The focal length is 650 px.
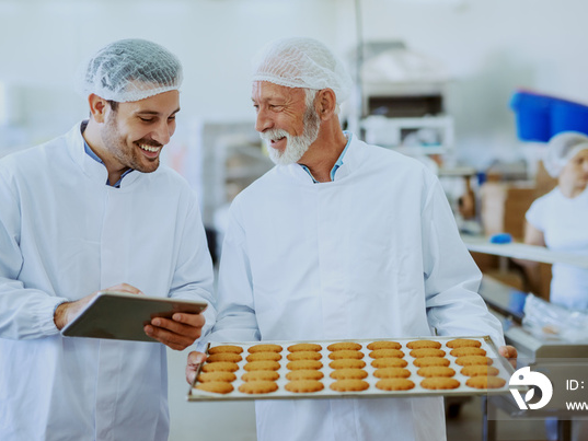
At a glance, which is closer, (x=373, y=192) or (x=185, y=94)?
(x=373, y=192)

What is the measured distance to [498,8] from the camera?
22.8 feet

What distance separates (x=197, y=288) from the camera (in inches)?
66.4

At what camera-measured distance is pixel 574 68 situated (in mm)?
5898

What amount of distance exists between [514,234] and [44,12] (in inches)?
256

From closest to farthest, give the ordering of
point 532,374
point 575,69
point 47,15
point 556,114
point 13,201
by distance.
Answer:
point 13,201 → point 532,374 → point 556,114 → point 575,69 → point 47,15

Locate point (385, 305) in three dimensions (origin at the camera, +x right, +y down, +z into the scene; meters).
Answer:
(0.23, 0.21, 1.61)

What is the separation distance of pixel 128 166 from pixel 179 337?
46 centimetres

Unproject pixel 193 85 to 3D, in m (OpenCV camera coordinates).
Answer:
(-1.34, -1.80, 8.77)

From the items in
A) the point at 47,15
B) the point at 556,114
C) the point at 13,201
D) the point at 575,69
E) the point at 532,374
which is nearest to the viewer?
the point at 13,201

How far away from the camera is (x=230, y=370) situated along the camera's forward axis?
1.46 meters

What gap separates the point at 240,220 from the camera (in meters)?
1.70

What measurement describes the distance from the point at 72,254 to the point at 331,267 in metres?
0.62

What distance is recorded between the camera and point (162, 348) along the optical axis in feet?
5.44

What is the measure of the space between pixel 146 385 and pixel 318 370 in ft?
1.41

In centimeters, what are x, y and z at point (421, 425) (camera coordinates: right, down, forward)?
(30, 49, 154)

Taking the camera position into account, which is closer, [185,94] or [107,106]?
[107,106]

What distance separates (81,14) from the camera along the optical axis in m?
8.36

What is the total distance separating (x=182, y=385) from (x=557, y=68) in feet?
15.2

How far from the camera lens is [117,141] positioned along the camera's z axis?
1.57 metres

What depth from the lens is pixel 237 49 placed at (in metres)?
8.83

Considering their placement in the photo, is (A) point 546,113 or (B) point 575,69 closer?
(A) point 546,113

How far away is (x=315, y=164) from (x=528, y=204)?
3519 mm
